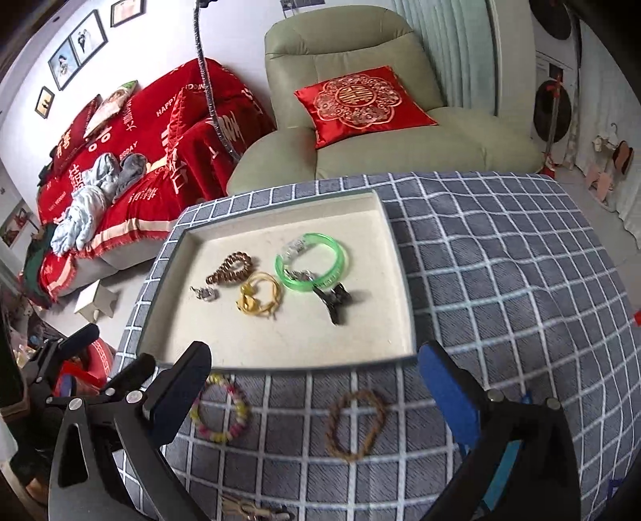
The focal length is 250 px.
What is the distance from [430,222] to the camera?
0.911 feet

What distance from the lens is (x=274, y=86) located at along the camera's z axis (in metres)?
0.873

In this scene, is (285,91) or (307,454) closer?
(307,454)

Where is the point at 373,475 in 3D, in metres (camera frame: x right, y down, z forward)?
(0.046, 0.156, 0.139)

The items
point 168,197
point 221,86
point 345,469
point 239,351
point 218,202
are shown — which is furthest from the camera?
point 221,86

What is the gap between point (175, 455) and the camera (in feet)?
0.564

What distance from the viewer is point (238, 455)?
169 millimetres

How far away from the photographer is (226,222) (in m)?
0.334

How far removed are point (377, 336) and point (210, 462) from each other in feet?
0.661

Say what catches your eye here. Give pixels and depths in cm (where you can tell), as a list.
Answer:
- brown coil hair tie (231, 268)
- yellow cord bracelet (259, 294)
- cream-lined tray (281, 345): 22.7 cm
- pink-and-yellow bead bracelet (220, 409)
- green bangle (311, 260)
- brown bead bracelet (357, 425)

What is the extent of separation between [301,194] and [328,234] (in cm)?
11.2

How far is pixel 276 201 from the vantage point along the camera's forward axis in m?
0.384

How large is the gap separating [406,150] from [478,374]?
581mm

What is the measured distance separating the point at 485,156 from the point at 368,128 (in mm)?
367

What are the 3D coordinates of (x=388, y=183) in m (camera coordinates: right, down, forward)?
(0.112, -0.135, 0.341)

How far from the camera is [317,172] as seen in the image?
593 millimetres

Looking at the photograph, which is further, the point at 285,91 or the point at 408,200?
the point at 285,91

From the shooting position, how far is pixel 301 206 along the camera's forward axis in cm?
31.1
